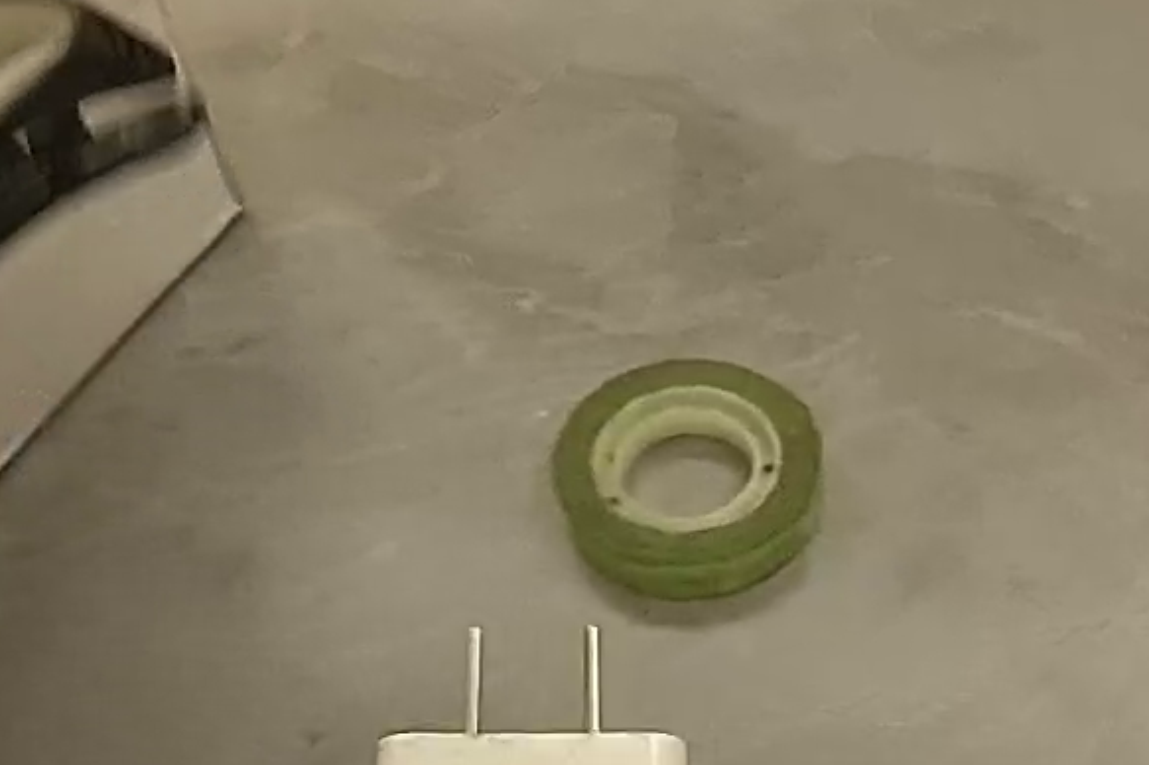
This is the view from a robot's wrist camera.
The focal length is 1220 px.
(1) The green tape roll at pixel [686, 484] width?
Solution: 4.8 centimeters.
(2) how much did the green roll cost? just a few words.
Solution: can't tell from the photo
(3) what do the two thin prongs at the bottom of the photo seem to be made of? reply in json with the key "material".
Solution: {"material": "metal"}
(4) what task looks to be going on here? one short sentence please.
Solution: it looks like the gripper may be moving in to pick up the green ring-shaped roll, though it isn't touching it yet.
(5) I want to know how far the green tape roll at pixel [686, 484] is from the camera.
Solution: 21.9 centimeters.
